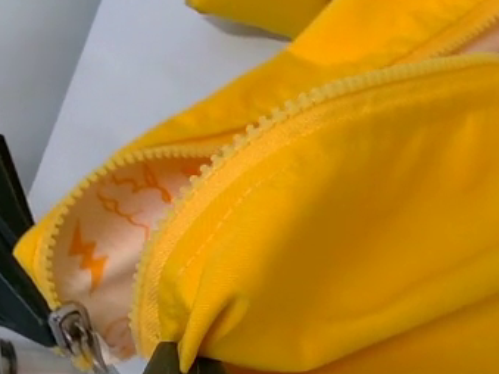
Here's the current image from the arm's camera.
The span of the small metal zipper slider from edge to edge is 1.1 cm.
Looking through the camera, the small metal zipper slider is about 18.0 cm away.
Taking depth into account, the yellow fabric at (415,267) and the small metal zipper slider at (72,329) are 10.3 cm apart.
